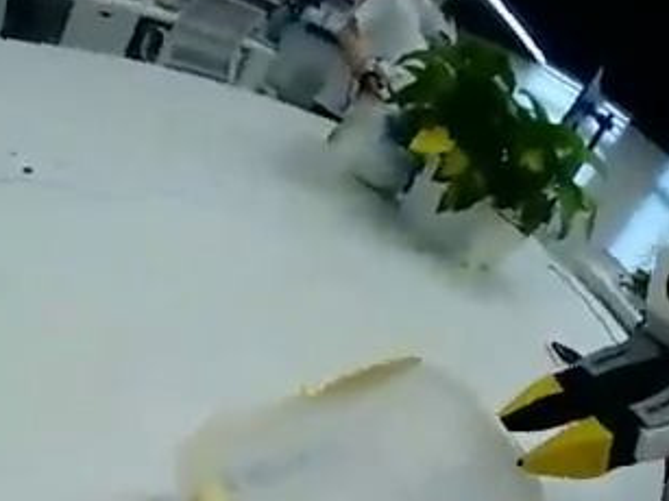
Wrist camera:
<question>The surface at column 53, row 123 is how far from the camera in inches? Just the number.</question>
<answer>16.9</answer>
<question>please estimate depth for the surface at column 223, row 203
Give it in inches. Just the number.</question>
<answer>18.0</answer>
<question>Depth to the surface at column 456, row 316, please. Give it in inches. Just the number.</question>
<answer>21.0</answer>
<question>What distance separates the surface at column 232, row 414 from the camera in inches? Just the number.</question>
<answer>9.2</answer>
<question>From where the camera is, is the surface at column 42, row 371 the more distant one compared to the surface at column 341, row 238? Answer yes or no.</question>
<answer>no</answer>
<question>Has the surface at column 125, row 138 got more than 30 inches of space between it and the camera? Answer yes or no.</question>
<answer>no</answer>
